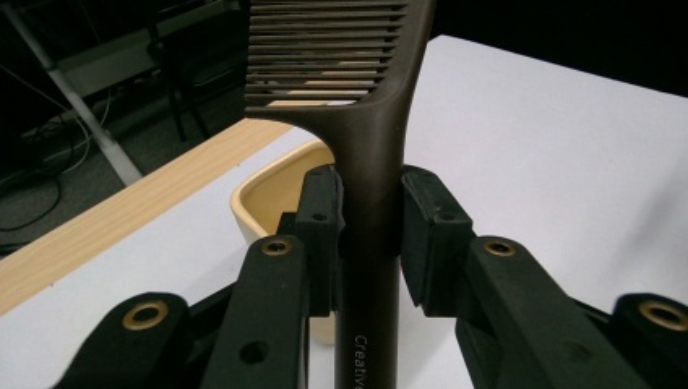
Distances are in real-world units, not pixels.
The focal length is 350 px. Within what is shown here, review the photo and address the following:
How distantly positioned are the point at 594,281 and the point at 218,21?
4.563ft

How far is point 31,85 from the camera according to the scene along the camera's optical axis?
54.48 inches

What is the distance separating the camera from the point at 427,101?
1.458 feet

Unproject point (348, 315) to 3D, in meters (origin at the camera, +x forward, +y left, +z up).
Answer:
(0.099, -0.001, -0.034)

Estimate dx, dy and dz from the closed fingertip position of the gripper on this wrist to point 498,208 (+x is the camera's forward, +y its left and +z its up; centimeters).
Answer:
(21.0, -13.2, -1.0)

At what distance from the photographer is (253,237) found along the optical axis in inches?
7.64

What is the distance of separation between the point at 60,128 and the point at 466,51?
1.89m

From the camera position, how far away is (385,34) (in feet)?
0.31

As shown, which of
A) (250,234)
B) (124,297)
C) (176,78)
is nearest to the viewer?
(250,234)

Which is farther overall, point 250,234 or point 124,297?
point 124,297

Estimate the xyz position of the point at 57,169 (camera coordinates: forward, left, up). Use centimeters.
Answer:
(145.0, 119.0, 10.6)

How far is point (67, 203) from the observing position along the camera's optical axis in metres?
1.32

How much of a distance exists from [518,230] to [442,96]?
217mm

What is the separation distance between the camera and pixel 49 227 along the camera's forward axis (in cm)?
124.7

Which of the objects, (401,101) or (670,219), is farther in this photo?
(670,219)

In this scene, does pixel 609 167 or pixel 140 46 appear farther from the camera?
pixel 140 46

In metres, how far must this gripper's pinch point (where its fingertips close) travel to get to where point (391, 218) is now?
0.01

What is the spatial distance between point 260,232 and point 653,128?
0.43 metres

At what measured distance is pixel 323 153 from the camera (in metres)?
0.24

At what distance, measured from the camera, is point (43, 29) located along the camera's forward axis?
137.7 centimetres

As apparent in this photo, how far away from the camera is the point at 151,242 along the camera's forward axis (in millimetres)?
329

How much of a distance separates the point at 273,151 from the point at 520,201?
261 mm

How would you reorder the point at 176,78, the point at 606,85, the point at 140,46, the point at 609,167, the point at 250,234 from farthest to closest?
the point at 140,46, the point at 176,78, the point at 606,85, the point at 609,167, the point at 250,234

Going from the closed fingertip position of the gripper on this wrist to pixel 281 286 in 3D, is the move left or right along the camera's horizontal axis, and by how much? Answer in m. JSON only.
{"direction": "left", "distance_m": 0.021}

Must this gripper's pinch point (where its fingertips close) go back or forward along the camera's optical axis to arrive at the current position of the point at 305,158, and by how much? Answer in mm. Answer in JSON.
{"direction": "forward", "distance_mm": 124}

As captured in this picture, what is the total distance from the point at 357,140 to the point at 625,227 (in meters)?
0.31

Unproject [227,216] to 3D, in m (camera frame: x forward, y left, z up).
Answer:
(0.342, 0.113, -0.021)
